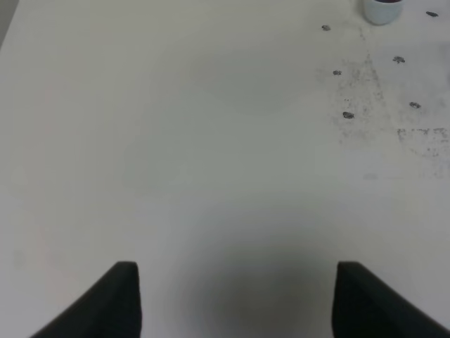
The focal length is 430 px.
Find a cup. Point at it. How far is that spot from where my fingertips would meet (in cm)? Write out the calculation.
Where the fingertips would meet: pixel (240, 275), depth: about 12.4 cm
Cup: pixel (380, 13), depth: about 51.9 cm
Ahead = object depth - fingertip depth = 51.9 - 12.4 = 39.5 cm
Right of the fingertips: about 17.9 cm
Down from the fingertips: about -22.0 cm
Distance = sqrt(ahead^2 + right^2 + down^2) = sqrt(39.5^2 + 17.9^2 + (-22.0)^2) = 48.6 cm
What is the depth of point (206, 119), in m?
0.46
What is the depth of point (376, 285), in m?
0.10
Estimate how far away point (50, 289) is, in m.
0.36
